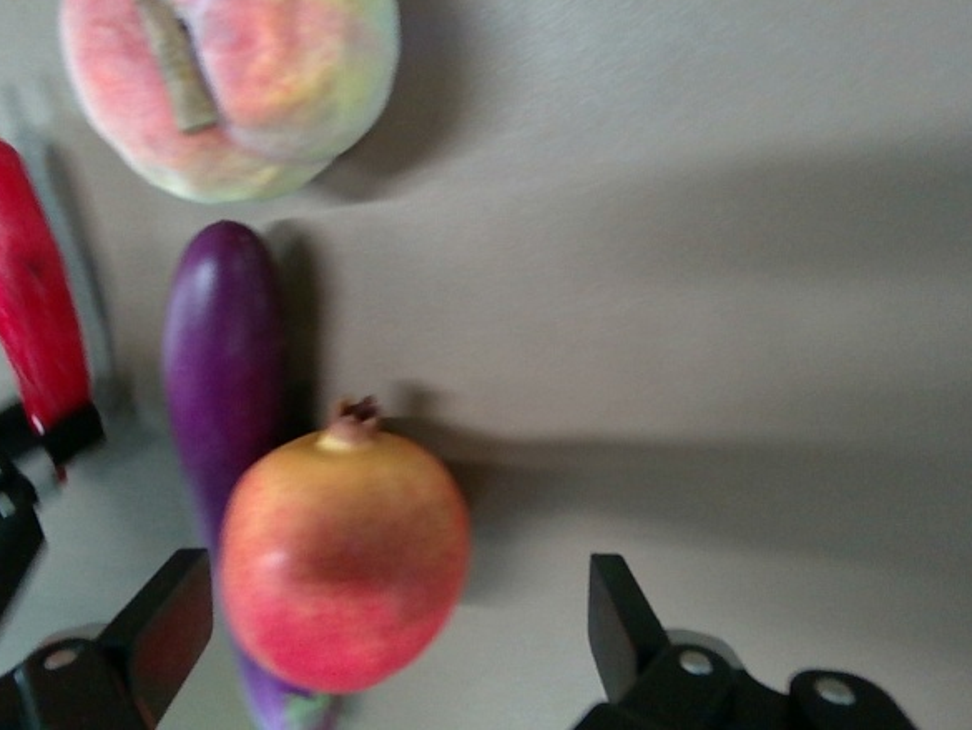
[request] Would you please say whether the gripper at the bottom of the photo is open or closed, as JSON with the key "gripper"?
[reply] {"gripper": "open"}
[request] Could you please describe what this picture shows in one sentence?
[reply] A black gripper is near a pomegranate, a purple eggplant, a peach-like fruit and a long red object on a pale grey surface.
[request] In gripper terms, how much left/right and up/down until the tool tip points at the purple eggplant at x=223, y=368? Use mm.
[reply] Left by 58 mm; up by 45 mm
[request] I need to center on the peach at x=226, y=59. Shift left or right?
[reply] Left
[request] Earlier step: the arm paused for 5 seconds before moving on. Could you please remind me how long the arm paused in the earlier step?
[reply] The arm paused for 5 seconds.
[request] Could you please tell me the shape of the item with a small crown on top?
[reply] It is round, like a ball.
[request] So if I just push forward from here, do I pass within 30 mm of the red pomegranate at x=344, y=557? Return a boolean.
[reply] True
